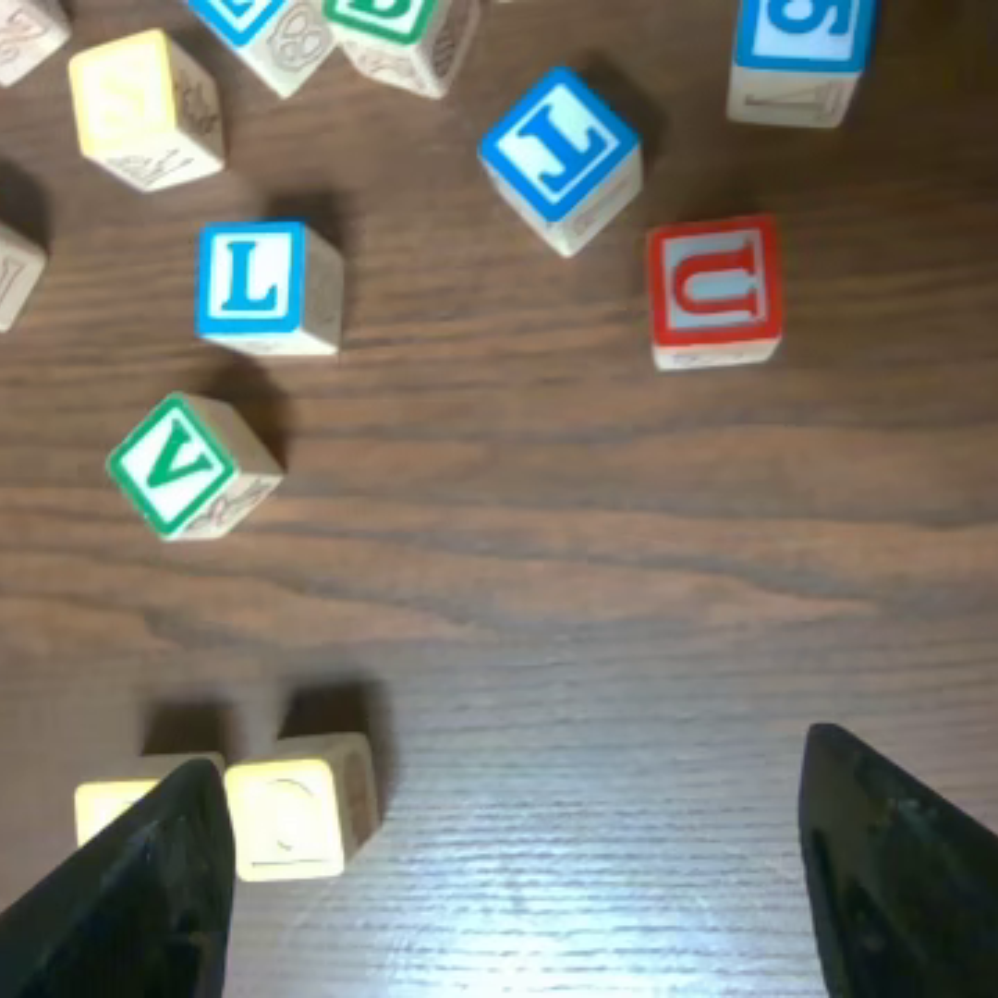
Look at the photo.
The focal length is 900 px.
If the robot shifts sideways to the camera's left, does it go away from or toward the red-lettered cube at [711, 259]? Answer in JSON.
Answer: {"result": "away from"}
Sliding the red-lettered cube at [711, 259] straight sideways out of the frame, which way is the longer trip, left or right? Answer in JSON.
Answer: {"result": "left"}
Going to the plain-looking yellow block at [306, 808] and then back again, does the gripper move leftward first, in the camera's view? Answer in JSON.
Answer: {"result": "yes"}
